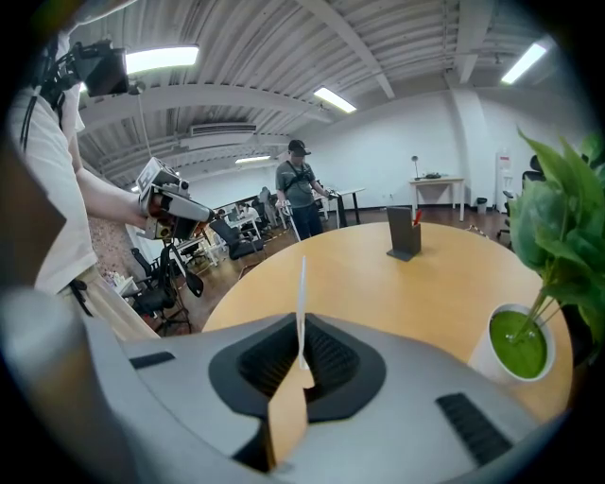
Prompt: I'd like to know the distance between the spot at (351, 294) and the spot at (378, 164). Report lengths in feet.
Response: About 12.7 feet.

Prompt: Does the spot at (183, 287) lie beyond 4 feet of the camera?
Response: Yes.

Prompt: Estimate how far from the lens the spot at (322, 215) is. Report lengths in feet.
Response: About 13.9 feet.

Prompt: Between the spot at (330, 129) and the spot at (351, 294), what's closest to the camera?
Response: The spot at (351, 294).

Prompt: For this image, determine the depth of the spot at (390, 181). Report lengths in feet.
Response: About 10.1 feet.

